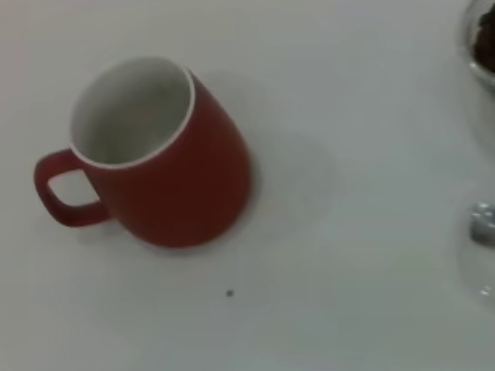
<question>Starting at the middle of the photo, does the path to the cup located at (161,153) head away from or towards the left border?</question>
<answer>towards</answer>
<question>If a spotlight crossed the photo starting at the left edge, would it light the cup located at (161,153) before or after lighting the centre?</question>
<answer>before</answer>
